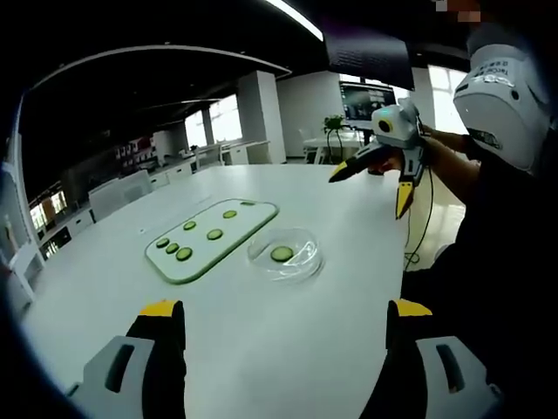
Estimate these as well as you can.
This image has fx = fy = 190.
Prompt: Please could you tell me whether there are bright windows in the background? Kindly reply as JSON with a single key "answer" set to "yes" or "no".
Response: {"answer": "yes"}

Prompt: How far is the pale green cutting board at (212, 238) from where the picture was taken? Reply in plain English.
Response: Estimated at 32.4 cm.

Prompt: The white table at (261, 350) is how far from the camera? Reply in plain English.
Response: Around 14.0 cm.

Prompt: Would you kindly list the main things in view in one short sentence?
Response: There are green slices on a green-edged board, a clear round dish with a slice in it, a table, grippers with yellow tips, a monitor and a plant.

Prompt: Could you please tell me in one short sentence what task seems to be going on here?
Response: Round green slices seem to be being moved between a board and a clear dish using grippers.

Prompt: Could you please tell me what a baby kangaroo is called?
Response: A joey

